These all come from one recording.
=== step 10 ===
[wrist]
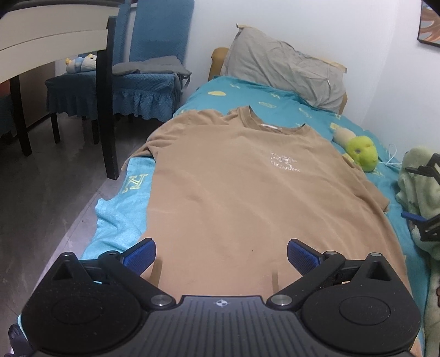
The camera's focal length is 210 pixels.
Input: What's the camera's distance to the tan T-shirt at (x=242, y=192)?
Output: I'd estimate 284 millimeters.
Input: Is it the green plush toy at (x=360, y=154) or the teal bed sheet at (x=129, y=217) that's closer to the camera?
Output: The nearer one is the teal bed sheet.
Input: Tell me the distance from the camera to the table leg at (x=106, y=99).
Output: It's roughly 612 millimeters from the lens.
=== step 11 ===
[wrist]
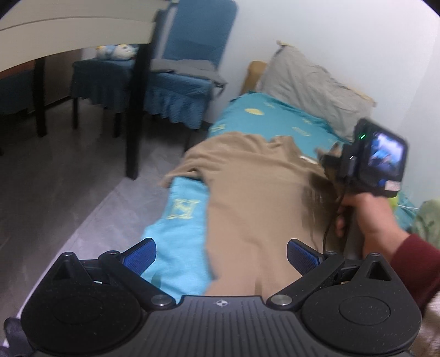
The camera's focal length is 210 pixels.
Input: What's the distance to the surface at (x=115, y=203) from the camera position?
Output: It's roughly 731 millimeters from the lens.
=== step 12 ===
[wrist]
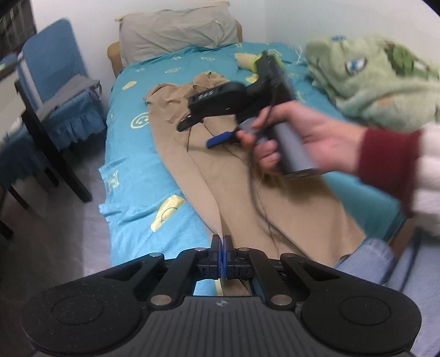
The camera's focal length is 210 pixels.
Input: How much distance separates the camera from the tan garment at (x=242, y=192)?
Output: It's about 312 millimeters away.
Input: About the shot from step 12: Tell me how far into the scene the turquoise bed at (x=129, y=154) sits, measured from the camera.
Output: It's about 422 millimeters away.
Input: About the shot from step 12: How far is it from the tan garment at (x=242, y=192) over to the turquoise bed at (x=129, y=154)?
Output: My estimate is 276 millimeters.
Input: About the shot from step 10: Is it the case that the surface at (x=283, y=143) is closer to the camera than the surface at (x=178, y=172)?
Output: No
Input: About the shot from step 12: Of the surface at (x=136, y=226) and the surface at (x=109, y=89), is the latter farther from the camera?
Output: Yes
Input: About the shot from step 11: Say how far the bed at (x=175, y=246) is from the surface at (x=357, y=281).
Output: About 213 millimeters.
